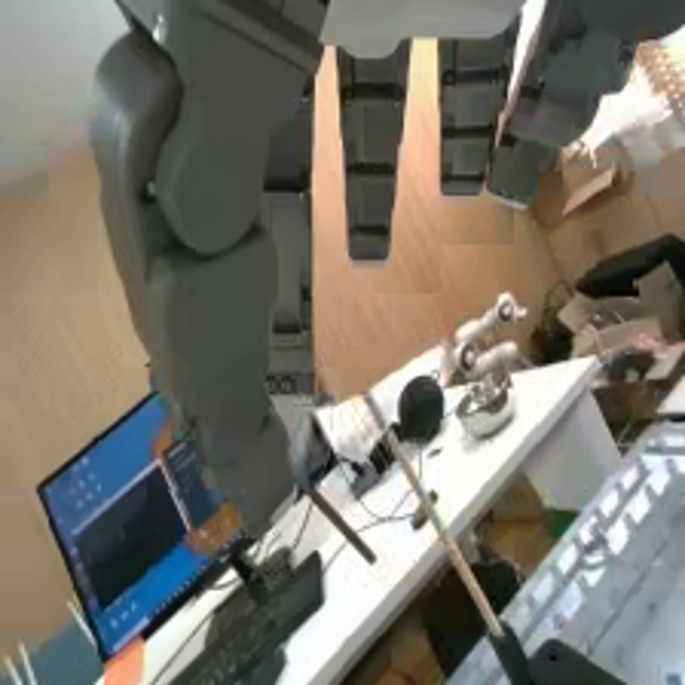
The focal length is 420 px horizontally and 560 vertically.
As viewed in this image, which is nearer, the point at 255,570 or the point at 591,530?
the point at 591,530

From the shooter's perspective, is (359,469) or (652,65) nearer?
(359,469)

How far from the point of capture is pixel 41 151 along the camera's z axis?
2437 mm

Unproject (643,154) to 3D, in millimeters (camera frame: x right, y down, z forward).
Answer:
(1680, -796, 2352)

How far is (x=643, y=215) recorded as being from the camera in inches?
98.51

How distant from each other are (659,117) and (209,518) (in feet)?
8.977

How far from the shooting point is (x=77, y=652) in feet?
6.532

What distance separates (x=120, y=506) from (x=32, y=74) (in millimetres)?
2012

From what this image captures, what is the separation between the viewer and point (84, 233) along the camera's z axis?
2485 millimetres

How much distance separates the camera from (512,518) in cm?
197.6

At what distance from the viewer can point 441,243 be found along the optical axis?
2.888 metres

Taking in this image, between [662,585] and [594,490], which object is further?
[594,490]

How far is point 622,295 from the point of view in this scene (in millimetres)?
2213

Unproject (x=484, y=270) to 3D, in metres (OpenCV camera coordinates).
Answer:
(0.975, -0.375, 2.965)

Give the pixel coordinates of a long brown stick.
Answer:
(448, 539)

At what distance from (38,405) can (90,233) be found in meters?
0.796

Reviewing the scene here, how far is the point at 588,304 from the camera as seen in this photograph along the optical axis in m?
2.425

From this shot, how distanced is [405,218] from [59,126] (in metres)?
2.078
